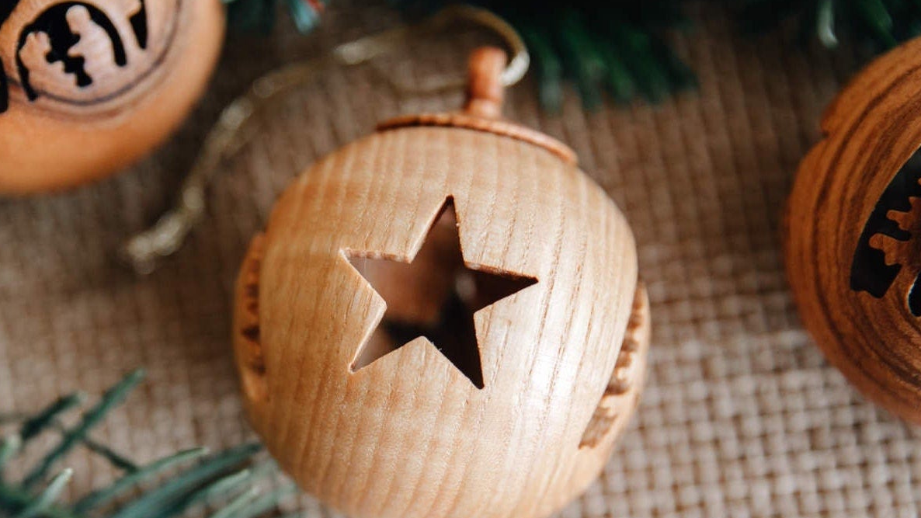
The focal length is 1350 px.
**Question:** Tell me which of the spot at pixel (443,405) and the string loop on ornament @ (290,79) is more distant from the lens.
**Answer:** the string loop on ornament @ (290,79)

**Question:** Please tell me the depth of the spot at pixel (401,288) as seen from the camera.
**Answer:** roughly 21.8 cm

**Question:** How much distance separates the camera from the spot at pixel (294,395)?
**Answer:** roughly 17.5 cm

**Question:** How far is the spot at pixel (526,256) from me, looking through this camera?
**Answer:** roughly 17.1 cm

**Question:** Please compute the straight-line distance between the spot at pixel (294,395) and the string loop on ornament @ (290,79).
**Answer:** roughly 6.9 cm

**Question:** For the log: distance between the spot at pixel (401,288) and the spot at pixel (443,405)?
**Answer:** roughly 5.2 cm

